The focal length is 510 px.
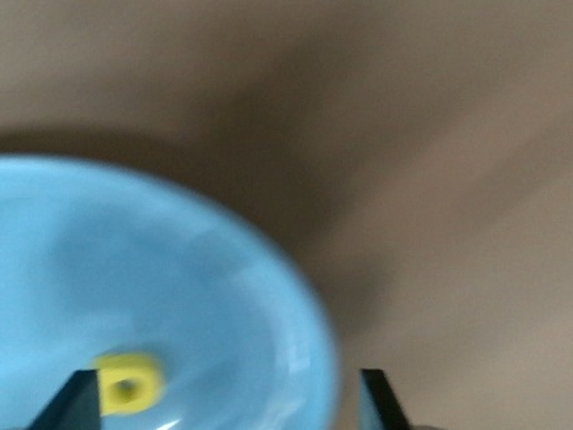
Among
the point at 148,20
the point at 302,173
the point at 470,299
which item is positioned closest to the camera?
the point at 148,20

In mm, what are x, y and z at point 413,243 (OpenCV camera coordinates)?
(48, 11, 196)

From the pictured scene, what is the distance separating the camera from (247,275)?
17.2cm

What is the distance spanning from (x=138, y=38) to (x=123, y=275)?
0.260 feet

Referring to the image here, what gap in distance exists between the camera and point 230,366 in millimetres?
198

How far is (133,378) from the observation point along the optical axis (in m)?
0.189

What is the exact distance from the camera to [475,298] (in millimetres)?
215

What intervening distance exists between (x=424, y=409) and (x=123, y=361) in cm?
14.0

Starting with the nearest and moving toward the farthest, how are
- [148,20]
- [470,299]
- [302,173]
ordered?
[148,20], [302,173], [470,299]

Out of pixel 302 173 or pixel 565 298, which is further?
pixel 565 298

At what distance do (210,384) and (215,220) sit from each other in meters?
0.083

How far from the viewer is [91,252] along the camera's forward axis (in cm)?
16.8

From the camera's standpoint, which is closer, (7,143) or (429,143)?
(7,143)

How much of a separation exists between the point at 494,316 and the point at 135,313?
0.149 metres

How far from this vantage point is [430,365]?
22.8 cm

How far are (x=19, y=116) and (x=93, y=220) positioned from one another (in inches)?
1.53

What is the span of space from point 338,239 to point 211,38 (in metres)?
0.084

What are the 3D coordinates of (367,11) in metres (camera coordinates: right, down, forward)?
(0.025, -0.062, 0.154)

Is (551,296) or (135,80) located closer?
(135,80)

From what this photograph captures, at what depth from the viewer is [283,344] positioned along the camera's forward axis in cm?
18.7

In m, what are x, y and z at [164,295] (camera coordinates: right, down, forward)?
(-0.043, 0.028, 0.179)

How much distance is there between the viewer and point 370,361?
0.723 ft

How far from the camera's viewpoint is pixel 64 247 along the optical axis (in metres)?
0.165
